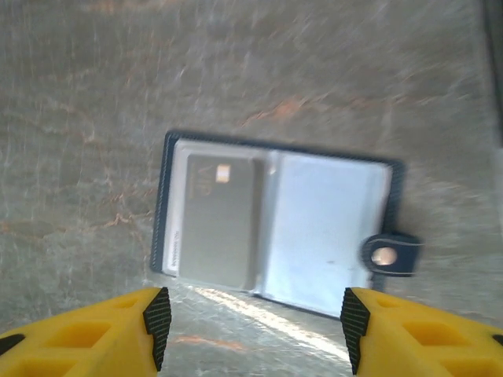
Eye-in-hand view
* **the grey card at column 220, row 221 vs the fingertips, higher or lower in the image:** Higher.
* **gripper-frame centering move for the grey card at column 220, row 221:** Left: 23 mm, down: 38 mm.
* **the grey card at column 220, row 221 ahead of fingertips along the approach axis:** 105 mm.
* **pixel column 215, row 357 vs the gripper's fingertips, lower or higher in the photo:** Lower.
